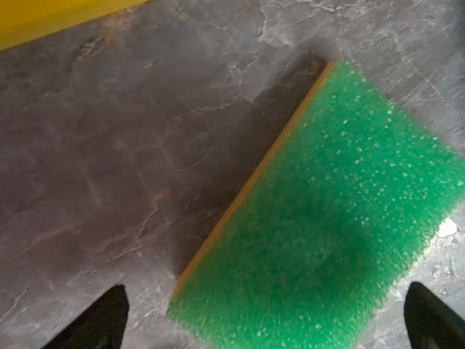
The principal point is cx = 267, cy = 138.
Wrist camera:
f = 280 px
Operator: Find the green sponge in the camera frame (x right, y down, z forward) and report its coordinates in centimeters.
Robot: (2.6, 3.0, 11.3)
